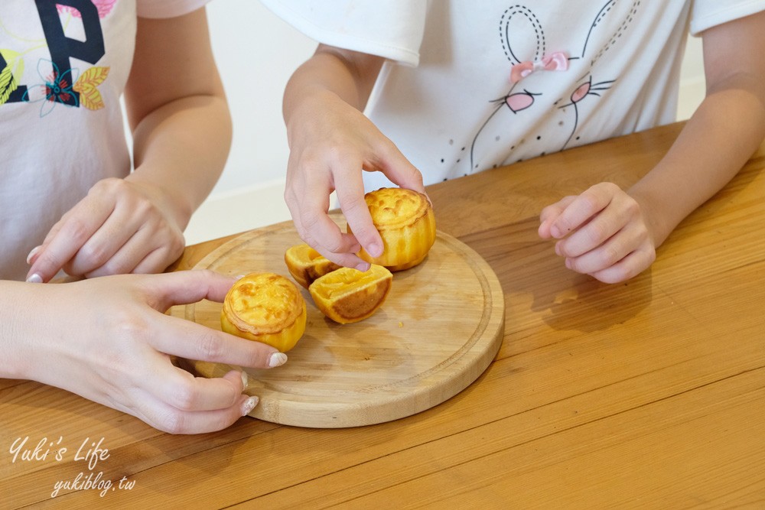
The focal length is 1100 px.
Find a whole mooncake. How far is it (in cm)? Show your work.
Position in the image: (401, 227)
Edges: (397, 188), (404, 269)
Apparent size = √((404 − 397)² + (269 − 188)²) = 81 px
True size ≈ 5.0 cm
Depth = focal length × true size / apparent size = 1100 × 5.0 / 81 = 67.9 cm
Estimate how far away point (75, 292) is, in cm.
61.5
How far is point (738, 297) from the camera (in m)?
0.678
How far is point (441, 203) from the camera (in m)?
0.792
